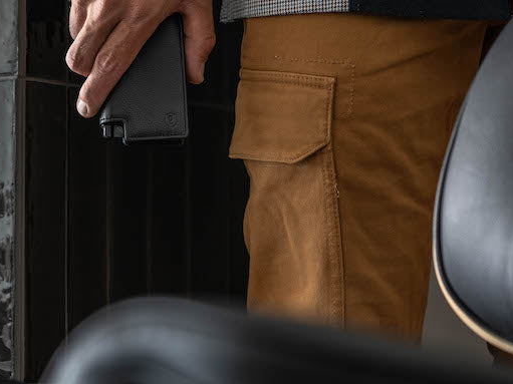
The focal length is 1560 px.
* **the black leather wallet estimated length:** 11 cm
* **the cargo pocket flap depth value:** 118 cm
